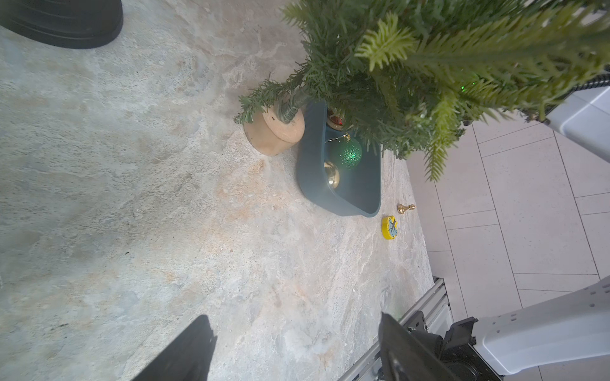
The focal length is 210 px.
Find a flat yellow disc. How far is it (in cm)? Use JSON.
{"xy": [389, 227], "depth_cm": 49.4}
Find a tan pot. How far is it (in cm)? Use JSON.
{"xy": [275, 132], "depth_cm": 28.0}
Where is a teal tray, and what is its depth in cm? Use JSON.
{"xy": [310, 171], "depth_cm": 32.3}
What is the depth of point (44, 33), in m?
0.183
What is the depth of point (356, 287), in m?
0.397
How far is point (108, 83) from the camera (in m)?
0.211
